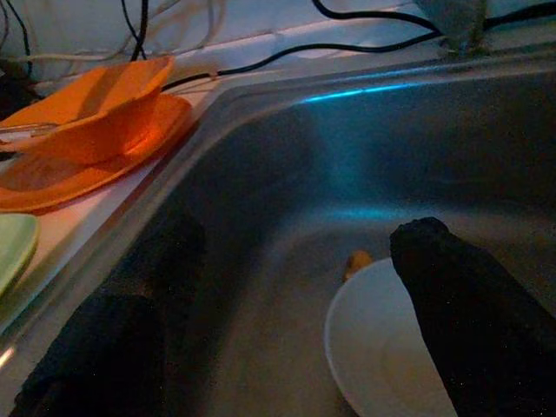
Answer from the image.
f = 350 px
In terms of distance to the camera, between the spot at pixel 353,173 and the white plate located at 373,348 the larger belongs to the spot at pixel 353,173.
